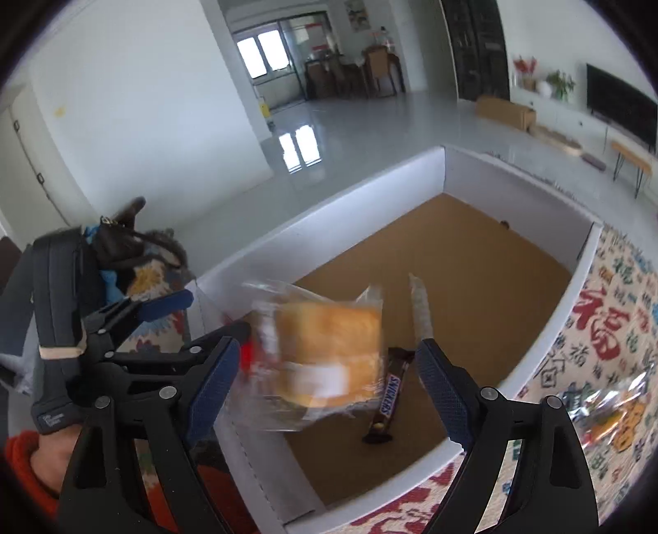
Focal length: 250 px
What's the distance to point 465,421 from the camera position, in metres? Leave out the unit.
0.060
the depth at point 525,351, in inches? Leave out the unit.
8.5
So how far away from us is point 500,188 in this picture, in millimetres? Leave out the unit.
313
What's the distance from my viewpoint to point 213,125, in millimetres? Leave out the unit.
1468
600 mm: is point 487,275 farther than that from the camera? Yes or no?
No.
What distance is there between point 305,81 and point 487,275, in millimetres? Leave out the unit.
5351
